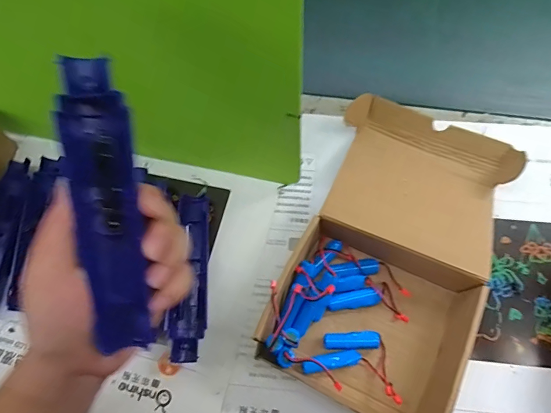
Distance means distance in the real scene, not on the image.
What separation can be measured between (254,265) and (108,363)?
0.602ft

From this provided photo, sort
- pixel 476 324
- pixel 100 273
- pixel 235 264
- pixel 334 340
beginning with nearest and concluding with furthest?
pixel 100 273 < pixel 476 324 < pixel 334 340 < pixel 235 264

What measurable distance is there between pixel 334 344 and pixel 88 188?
9.87 inches

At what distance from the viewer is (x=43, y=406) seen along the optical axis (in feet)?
0.746

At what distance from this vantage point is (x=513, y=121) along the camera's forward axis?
17.24 inches

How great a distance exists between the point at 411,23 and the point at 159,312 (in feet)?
1.541

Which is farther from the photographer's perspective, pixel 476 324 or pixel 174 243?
pixel 476 324

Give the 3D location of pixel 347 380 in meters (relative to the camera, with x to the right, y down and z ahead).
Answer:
(0.068, 0.165, 0.351)

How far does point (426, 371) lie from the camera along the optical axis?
348mm

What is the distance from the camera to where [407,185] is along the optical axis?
15.77 inches

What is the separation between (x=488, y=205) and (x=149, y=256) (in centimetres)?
33.4

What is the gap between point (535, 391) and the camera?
337mm

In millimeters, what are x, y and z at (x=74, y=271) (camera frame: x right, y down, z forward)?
(-112, 36, 213)

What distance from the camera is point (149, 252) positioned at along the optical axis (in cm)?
22.4

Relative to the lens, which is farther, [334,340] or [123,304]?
[334,340]

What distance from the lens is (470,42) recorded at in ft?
1.603

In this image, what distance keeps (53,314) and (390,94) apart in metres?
0.429

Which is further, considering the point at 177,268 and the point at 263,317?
the point at 263,317

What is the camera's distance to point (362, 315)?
1.215 feet

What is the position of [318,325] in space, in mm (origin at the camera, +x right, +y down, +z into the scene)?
(43, 117, 368)

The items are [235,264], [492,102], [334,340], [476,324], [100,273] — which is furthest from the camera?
[492,102]

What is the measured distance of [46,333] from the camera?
0.205 metres

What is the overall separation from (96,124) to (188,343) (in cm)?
21.8
